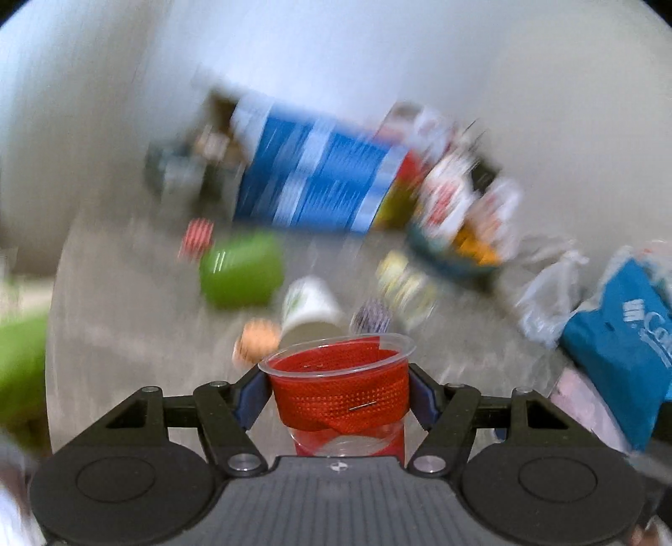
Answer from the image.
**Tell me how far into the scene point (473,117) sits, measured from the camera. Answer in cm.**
93.5 cm.

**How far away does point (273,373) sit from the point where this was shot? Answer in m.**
0.123 m.

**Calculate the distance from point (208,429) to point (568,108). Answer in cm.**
116.8 cm.

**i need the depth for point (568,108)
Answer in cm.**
65.5 cm.

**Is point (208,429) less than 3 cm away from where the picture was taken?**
No.

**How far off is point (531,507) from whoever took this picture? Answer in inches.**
1.5 in.

